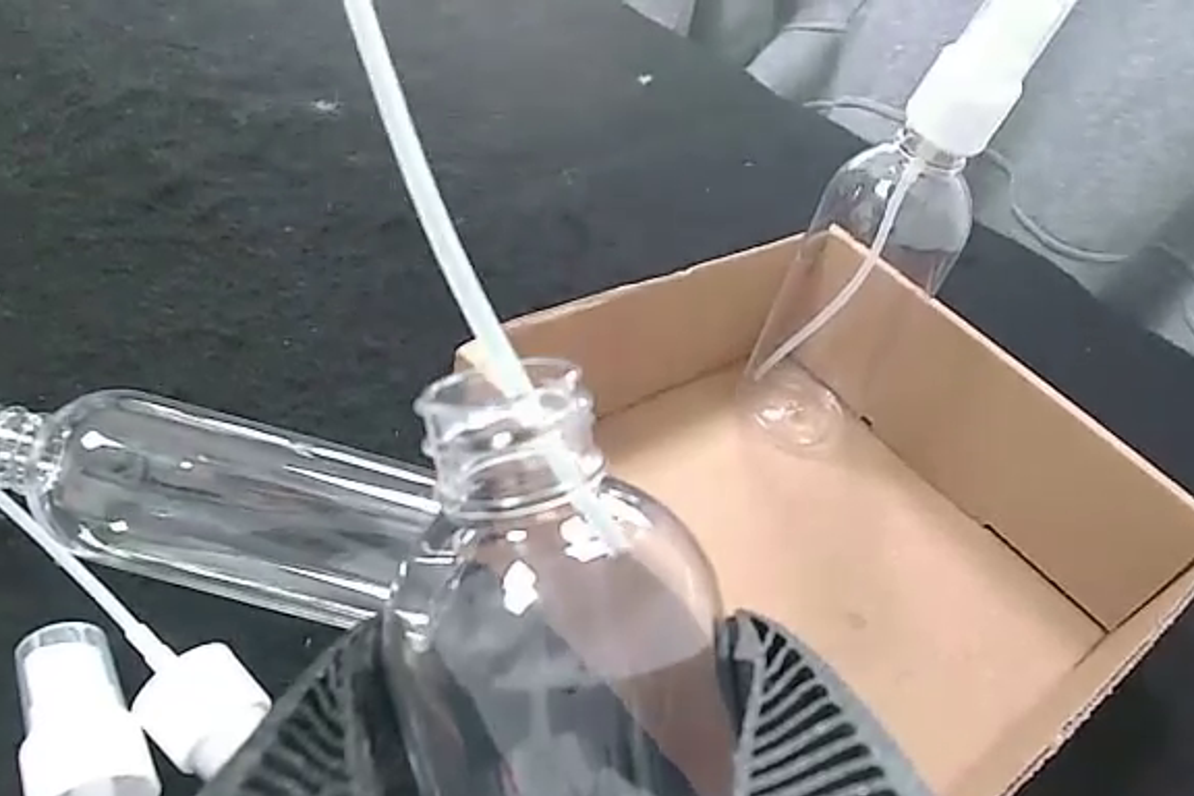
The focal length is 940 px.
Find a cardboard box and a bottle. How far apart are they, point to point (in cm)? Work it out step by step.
Cardboard box: pixel (979, 558), depth ≈ 30.3 cm
Bottle: pixel (175, 492), depth ≈ 21.5 cm
Offset in the image plane ≈ 22.0 cm
Depth offset = 30.3 - 21.5 = 8.8 cm
Total distance = √(offset in the image plane² + depth offset²) = √(22.0² + 8.8²) = 23.7 cm
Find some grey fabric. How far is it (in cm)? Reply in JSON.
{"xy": [1128, 166], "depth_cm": 55.8}
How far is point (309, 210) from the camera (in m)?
0.358
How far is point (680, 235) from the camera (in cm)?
40.6
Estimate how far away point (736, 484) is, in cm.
30.2
